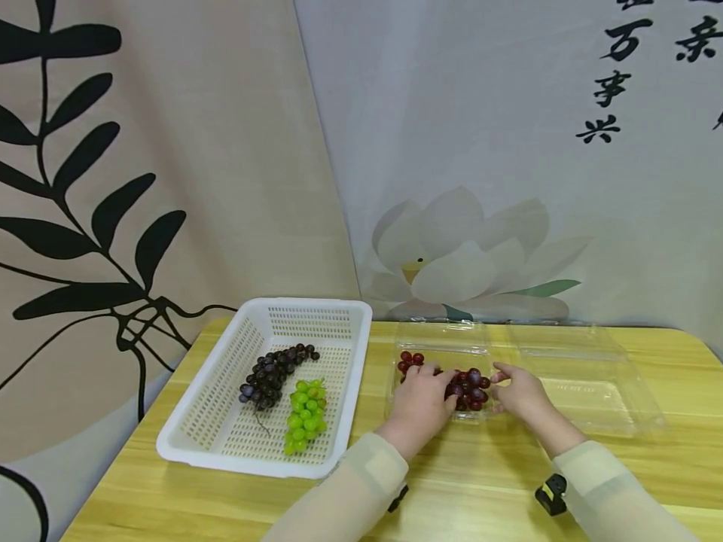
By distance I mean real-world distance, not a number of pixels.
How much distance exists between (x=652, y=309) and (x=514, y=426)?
37.1 cm

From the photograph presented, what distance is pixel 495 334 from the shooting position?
2.315 ft

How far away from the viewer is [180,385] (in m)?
0.699

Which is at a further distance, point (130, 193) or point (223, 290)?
point (223, 290)

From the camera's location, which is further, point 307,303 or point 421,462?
point 307,303

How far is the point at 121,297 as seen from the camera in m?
0.599

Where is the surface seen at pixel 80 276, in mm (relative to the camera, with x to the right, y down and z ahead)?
(-402, 8, 507)

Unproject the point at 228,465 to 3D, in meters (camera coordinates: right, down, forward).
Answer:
(-0.165, 0.268, 0.444)

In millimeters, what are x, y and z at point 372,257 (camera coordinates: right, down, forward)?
(19, -27, 667)

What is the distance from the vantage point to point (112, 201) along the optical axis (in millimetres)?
566

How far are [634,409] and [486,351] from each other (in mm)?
230

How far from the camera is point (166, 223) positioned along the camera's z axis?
2.082ft

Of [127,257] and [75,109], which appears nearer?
[75,109]

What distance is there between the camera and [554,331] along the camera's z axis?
2.348 ft

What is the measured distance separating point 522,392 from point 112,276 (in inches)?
24.82

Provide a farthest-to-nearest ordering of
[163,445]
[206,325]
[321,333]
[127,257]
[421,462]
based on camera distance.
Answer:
1. [206,325]
2. [321,333]
3. [127,257]
4. [421,462]
5. [163,445]

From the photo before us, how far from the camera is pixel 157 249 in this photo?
2.122ft

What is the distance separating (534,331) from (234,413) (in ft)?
1.914

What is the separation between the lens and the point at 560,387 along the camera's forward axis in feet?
2.046

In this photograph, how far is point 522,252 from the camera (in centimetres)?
64.3

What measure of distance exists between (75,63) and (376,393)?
0.675 m

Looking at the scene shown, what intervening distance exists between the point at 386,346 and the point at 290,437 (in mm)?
238

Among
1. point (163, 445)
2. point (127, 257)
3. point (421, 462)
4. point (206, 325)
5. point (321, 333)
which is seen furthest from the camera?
point (206, 325)
